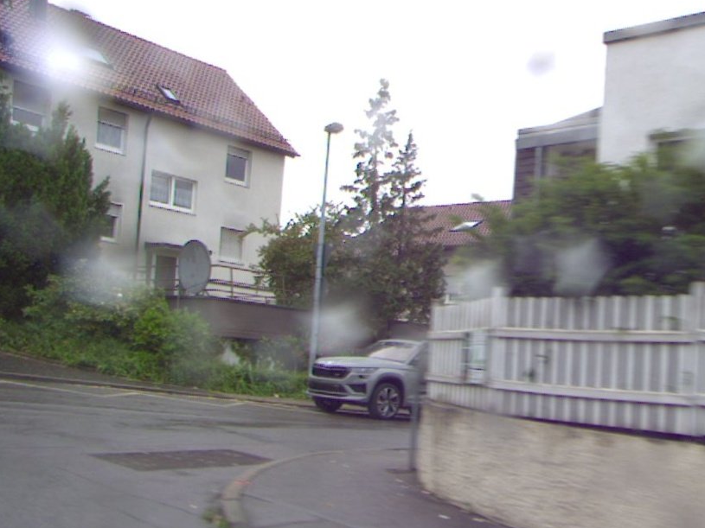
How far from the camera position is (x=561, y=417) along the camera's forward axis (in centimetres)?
583

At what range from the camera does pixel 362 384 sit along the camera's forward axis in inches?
646

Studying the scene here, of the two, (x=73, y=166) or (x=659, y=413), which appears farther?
(x=73, y=166)

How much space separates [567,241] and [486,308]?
3.06 ft

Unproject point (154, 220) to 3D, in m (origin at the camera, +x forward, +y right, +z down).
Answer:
(33.47, -6.93, -1.41)

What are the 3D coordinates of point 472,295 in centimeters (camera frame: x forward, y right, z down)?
(812, 115, 29)

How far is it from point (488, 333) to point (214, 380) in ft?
40.8

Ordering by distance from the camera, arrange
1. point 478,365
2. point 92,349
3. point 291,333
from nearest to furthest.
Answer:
point 478,365
point 92,349
point 291,333

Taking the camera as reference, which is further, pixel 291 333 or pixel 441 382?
pixel 291 333

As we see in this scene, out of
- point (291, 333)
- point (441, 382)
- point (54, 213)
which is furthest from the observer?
point (291, 333)

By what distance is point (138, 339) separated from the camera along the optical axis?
59.3ft

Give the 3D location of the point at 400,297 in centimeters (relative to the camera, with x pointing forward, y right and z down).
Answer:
(2166, 126, 81)

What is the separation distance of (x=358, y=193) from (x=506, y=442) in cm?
1730

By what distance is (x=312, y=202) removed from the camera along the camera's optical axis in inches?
889

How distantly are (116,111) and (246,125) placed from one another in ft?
19.7

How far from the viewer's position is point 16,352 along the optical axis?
18256 millimetres

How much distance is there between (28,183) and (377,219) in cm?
790

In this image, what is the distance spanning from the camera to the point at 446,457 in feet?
22.5

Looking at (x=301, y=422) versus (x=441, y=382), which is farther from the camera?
(x=301, y=422)

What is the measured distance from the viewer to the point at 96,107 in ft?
105

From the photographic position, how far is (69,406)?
12.3m

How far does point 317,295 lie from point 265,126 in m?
19.8

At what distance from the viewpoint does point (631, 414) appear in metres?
5.33
